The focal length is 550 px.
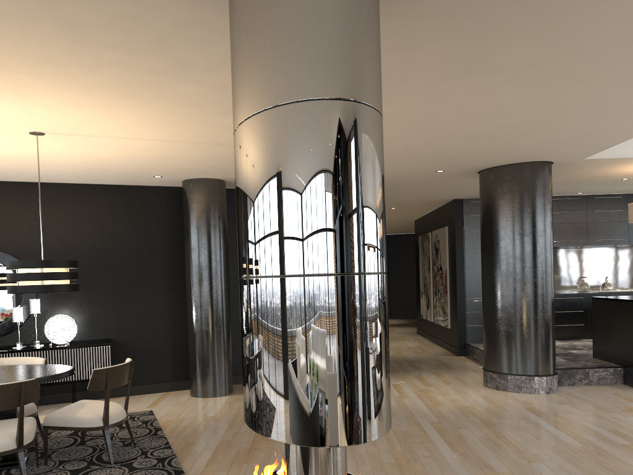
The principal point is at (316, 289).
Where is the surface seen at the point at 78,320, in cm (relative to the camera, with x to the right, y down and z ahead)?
(-299, 39, 686)

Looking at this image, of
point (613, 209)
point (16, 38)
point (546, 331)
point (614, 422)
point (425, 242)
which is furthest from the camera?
point (425, 242)

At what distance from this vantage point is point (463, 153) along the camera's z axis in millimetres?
5804

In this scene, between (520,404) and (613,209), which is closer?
(520,404)

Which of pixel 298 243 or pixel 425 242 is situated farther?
pixel 425 242

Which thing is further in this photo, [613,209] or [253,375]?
[613,209]

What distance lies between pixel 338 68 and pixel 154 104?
2438mm

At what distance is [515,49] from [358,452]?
3179mm

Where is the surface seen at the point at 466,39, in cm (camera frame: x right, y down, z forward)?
(81, -136, 296)

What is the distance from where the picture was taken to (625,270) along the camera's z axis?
10176 mm

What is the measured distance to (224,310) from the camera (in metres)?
6.91

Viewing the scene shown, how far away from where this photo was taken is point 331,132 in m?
1.84

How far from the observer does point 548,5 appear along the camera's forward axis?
261cm

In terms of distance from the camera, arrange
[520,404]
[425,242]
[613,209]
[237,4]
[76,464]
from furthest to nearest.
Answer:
[425,242], [613,209], [520,404], [76,464], [237,4]

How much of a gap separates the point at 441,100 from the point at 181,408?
4.37 meters

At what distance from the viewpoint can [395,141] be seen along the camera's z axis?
5193mm

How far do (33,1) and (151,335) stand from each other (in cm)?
522

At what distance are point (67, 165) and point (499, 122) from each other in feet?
14.3

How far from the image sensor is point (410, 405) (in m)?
6.11

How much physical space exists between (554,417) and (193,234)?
15.0 feet

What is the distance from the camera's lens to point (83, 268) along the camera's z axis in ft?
22.6

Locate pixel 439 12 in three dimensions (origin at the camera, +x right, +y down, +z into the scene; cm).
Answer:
(59, -134, 264)

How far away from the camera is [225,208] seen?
7003 millimetres
